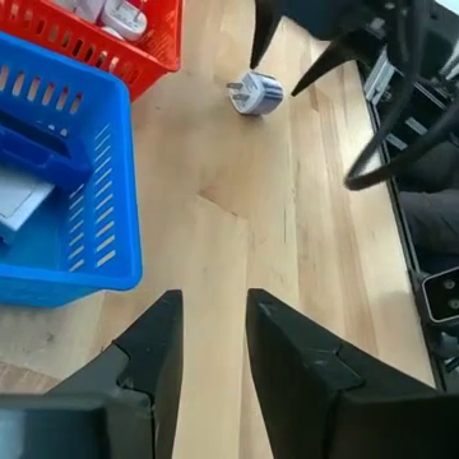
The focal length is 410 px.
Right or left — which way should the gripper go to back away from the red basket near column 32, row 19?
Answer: right
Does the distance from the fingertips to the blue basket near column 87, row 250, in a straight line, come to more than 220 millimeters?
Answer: no
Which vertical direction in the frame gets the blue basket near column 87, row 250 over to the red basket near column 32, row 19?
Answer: up
